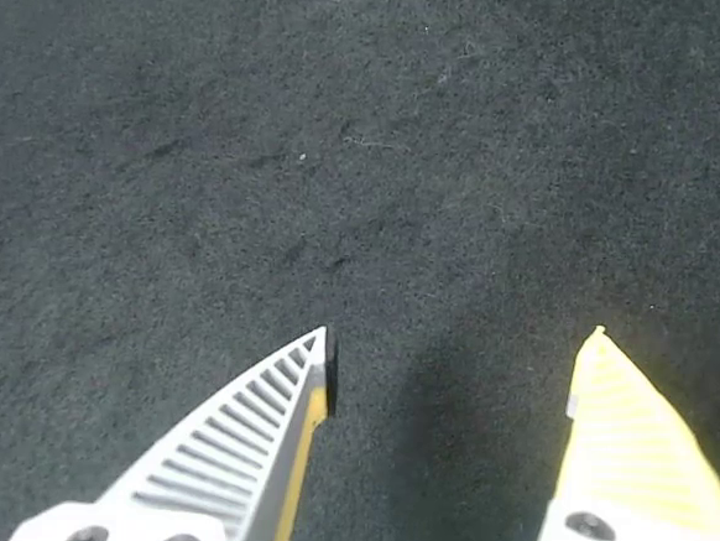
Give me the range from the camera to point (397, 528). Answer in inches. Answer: about 6.0 inches
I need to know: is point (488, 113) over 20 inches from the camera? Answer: no
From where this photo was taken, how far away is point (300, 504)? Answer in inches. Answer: about 6.1 inches
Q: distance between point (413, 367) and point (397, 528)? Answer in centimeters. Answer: about 4.2 centimeters
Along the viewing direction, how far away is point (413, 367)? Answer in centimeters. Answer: about 16.2 centimeters
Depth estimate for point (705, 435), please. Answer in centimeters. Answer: about 15.4 centimeters
